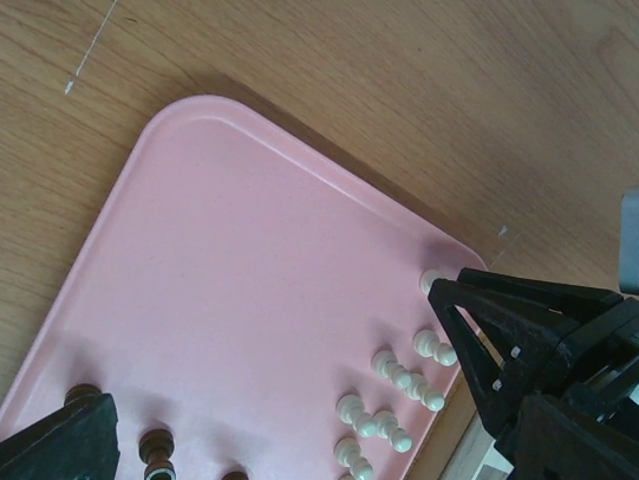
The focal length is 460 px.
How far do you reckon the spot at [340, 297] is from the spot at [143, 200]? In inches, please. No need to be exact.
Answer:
5 inches
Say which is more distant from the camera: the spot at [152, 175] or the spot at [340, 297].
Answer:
the spot at [340, 297]
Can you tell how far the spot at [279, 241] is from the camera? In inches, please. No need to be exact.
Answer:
9 inches
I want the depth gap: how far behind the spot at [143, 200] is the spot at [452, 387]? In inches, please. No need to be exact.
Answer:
3 inches
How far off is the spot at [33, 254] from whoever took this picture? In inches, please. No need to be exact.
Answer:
8 inches
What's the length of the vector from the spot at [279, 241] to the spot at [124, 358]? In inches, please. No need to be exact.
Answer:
4 inches
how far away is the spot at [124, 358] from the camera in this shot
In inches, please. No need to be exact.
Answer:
9 inches
